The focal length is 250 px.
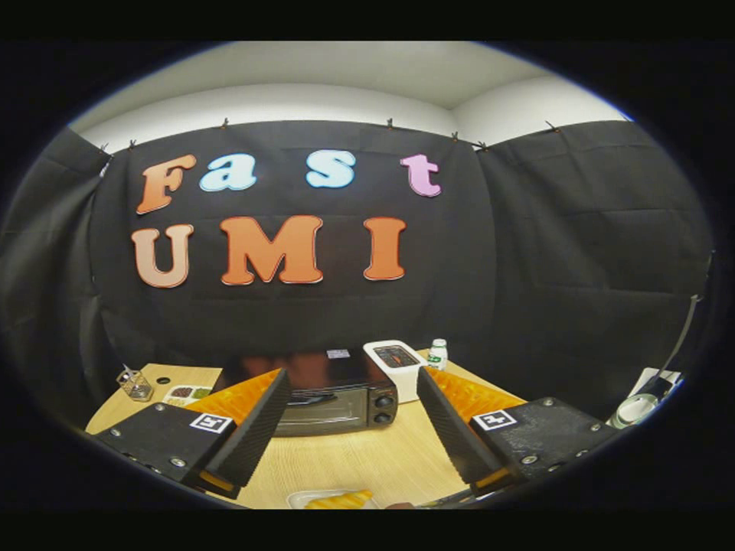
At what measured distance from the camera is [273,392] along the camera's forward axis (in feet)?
0.36

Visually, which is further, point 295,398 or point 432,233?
point 432,233

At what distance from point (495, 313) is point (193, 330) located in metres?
1.27

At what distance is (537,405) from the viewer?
0.233ft

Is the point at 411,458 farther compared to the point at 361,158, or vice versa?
the point at 361,158

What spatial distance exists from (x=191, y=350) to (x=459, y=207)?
1.31 metres

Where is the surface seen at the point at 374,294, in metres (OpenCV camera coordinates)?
(0.024, 0.079, 0.926)

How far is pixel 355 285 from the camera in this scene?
907 millimetres

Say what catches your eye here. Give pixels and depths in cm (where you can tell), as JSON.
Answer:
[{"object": "small wire holder", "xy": [135, 383]}, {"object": "white appliance", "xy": [397, 365]}, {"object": "wooden table", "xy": [347, 459], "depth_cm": 37.7}, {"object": "white plate", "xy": [301, 501]}, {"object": "black toaster oven", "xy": [333, 397], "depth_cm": 41.5}, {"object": "small white bottle", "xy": [437, 353], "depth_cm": 66.3}]

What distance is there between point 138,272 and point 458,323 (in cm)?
135.2

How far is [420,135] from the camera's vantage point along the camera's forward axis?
96.0 centimetres

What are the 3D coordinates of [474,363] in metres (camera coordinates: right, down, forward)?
(0.515, 0.473, 1.044)

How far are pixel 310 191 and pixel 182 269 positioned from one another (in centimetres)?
57.6

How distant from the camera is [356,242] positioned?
900 mm

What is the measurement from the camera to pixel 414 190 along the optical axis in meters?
0.95

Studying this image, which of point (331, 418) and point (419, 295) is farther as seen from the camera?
point (419, 295)

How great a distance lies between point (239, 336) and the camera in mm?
807

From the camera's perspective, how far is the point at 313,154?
832 mm
